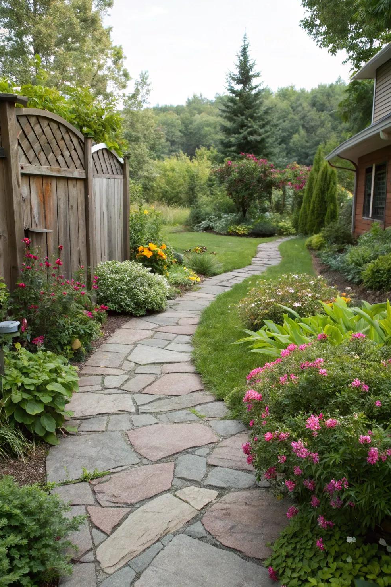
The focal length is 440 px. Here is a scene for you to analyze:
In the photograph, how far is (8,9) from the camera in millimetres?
18281

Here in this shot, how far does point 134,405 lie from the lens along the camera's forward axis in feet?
10.8

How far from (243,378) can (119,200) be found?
154 inches

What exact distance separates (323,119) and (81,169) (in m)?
41.3

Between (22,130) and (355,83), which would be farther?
(355,83)

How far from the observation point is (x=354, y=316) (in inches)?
135

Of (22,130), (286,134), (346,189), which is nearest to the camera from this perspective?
(22,130)

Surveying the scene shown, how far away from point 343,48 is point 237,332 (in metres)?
14.0

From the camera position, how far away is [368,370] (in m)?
1.94

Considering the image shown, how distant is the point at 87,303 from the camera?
451 centimetres

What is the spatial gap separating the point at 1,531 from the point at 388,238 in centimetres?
792

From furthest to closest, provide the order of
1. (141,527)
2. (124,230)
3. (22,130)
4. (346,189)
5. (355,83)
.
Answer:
1. (346,189)
2. (355,83)
3. (124,230)
4. (22,130)
5. (141,527)

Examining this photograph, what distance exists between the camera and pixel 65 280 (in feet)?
14.0

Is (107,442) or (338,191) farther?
(338,191)

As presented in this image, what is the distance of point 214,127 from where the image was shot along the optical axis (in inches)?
1723

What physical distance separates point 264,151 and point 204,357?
64.3ft

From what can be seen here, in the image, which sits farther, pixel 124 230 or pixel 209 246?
pixel 209 246

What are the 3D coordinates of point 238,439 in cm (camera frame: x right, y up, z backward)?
(27, -93, -280)

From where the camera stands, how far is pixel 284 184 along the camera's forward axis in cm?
1669

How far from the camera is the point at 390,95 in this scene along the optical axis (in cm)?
1077

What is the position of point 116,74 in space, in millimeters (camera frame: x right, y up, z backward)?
(-3951, 10994, -22128)

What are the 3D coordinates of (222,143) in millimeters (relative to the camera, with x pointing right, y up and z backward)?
(1345, 7479, -21940)

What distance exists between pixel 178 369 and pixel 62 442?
1425mm
